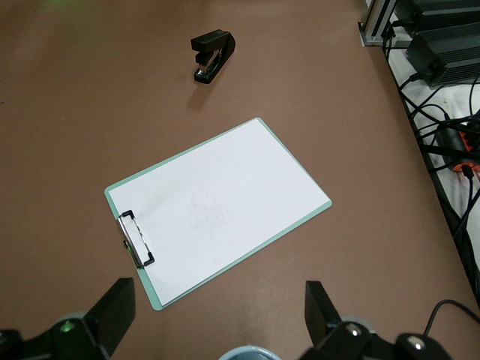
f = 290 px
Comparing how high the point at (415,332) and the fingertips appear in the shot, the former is lower.
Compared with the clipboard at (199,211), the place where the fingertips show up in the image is lower.
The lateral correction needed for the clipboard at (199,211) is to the left.
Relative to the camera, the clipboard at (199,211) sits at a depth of 45.8 cm.
